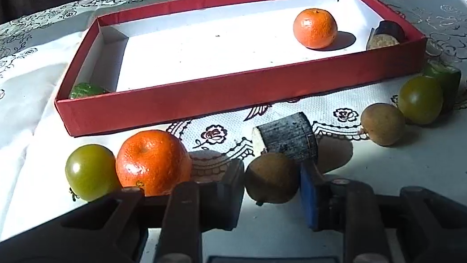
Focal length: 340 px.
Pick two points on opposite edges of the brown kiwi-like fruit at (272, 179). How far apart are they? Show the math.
Physical span ≈ 2.4 cm
Edges: (271, 152), (273, 203)
Span in pixels = √((273 − 271)² + (203 − 152)²) = 51 px
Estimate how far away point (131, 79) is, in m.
0.29
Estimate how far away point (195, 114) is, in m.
0.24
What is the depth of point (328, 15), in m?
0.32
